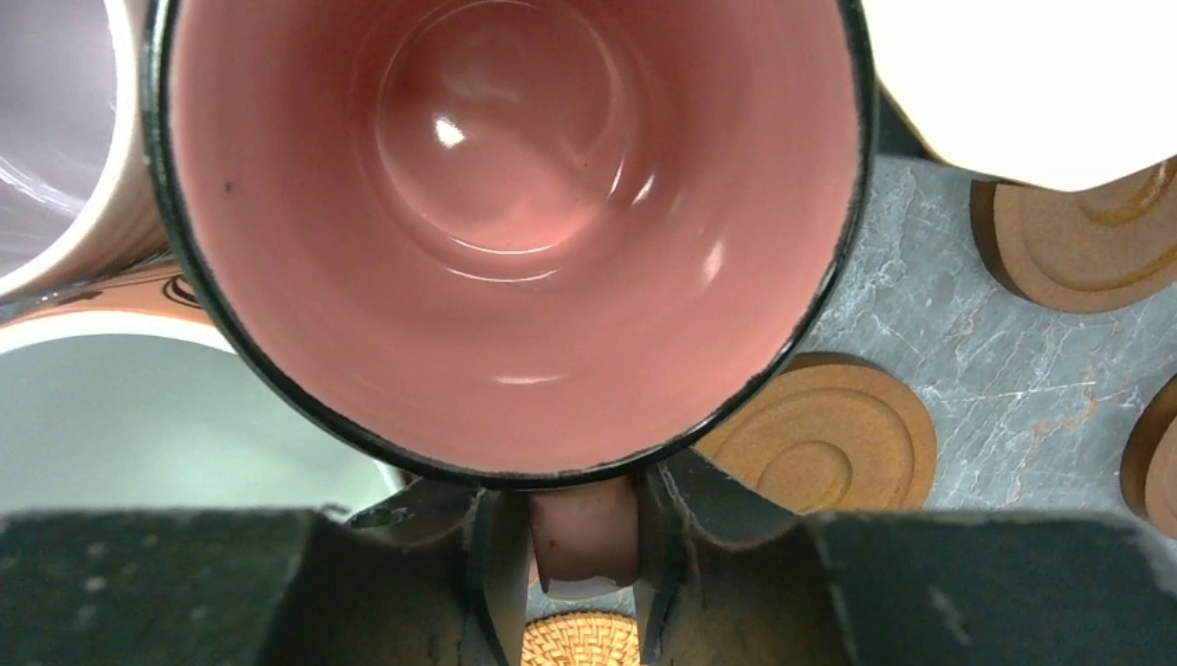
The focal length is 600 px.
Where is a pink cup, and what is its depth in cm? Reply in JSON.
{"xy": [512, 197], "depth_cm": 14.3}
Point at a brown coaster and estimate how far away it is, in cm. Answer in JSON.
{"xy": [1076, 249], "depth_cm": 22.0}
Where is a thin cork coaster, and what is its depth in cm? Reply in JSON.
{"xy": [827, 443], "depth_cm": 23.7}
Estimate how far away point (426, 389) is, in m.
0.098
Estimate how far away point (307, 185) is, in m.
0.097
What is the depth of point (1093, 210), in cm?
21.7
